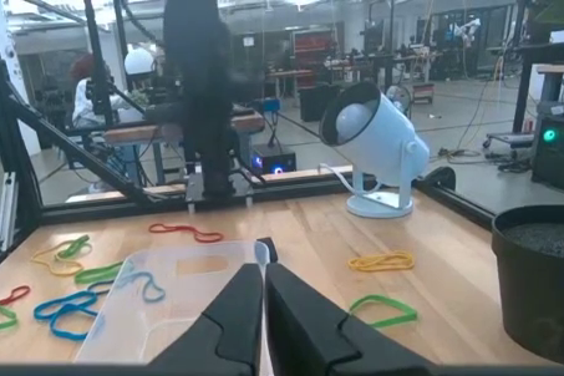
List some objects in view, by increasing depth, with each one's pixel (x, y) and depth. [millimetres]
1. green rubber band: [408, 314], 399 mm
2. blue rubber band: [67, 305], 467 mm
3. yellow rubber band: [399, 259], 509 mm
4. green rubber band: [87, 277], 544 mm
5. white lamp: [377, 138], 586 mm
6. green rubber band: [80, 243], 658 mm
7. red rubber band: [157, 228], 695 mm

